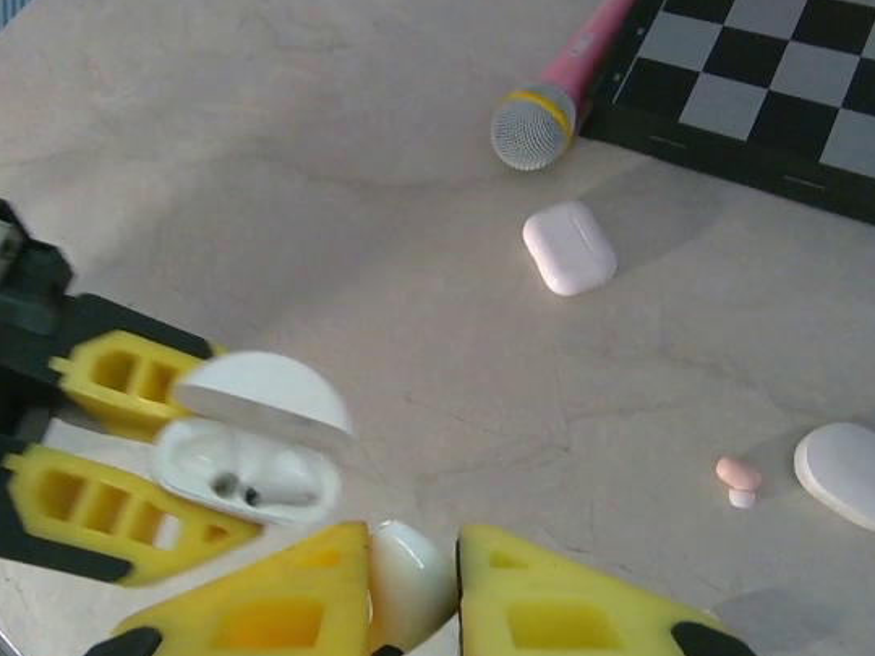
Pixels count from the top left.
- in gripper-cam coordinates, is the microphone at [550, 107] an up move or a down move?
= up
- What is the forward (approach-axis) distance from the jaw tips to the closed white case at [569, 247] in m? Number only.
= 0.297
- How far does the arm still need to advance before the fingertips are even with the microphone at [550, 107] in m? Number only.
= 0.342
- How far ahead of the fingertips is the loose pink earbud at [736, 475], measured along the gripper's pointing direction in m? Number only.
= 0.194
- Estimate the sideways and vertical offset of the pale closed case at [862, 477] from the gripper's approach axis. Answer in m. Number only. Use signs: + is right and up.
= [+0.221, -0.132]
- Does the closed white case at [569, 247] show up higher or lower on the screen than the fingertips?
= higher
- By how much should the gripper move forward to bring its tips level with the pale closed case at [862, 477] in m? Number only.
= 0.175
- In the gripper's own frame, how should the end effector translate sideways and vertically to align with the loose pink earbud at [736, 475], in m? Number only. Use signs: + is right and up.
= [+0.171, -0.146]
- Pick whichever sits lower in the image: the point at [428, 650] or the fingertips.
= the point at [428, 650]
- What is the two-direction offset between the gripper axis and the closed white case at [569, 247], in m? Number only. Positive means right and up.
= [+0.097, -0.058]
